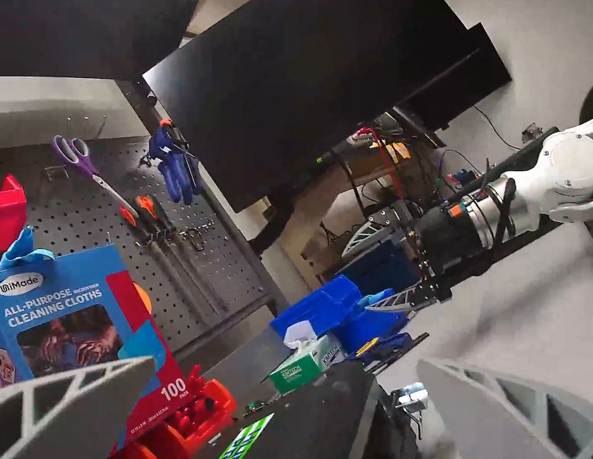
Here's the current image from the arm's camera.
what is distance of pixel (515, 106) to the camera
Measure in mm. 2173 mm
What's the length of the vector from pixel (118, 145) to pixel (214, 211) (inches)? 11.0 in
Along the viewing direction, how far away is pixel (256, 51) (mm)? 817 mm
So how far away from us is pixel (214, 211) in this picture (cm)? 101.5 cm
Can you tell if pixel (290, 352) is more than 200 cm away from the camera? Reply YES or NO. NO
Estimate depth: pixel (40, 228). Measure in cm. 67.3 cm
